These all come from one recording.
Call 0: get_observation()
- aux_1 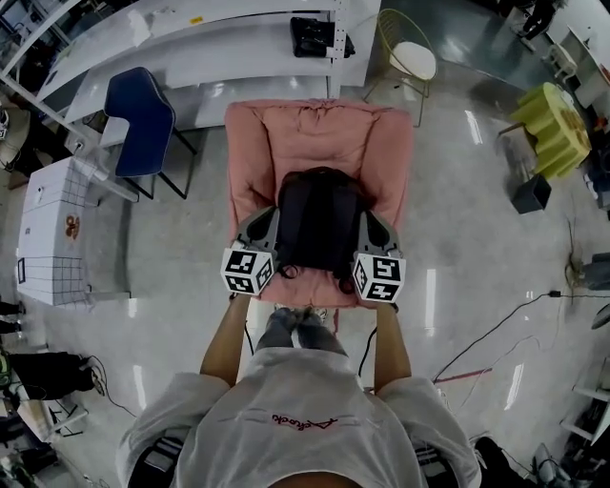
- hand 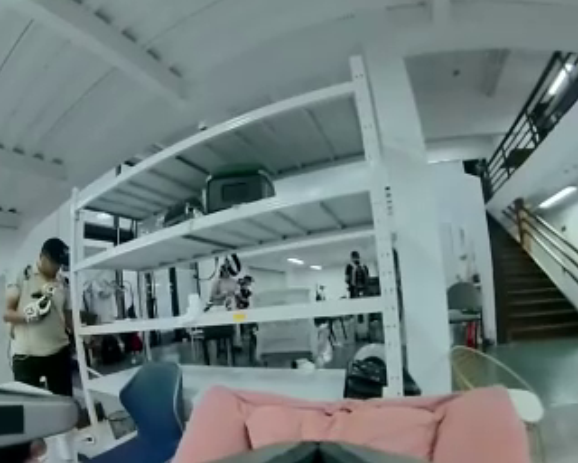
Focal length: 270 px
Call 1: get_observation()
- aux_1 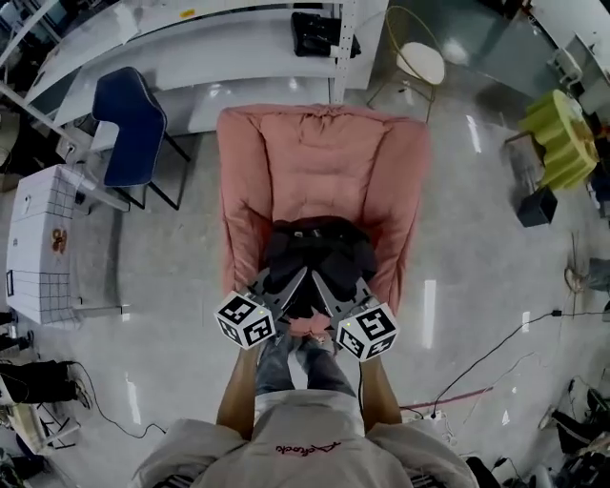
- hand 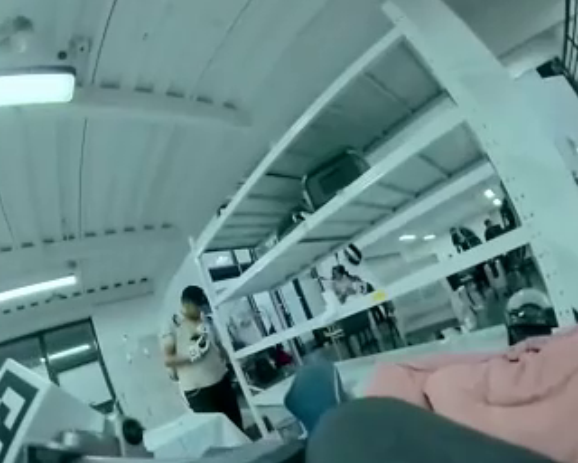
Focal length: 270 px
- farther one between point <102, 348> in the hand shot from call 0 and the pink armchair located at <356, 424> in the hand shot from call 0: point <102, 348> in the hand shot from call 0
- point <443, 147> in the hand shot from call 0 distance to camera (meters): 7.03
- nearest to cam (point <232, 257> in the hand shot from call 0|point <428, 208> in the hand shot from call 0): point <428, 208> in the hand shot from call 0
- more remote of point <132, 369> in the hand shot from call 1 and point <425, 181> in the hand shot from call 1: point <132, 369> in the hand shot from call 1
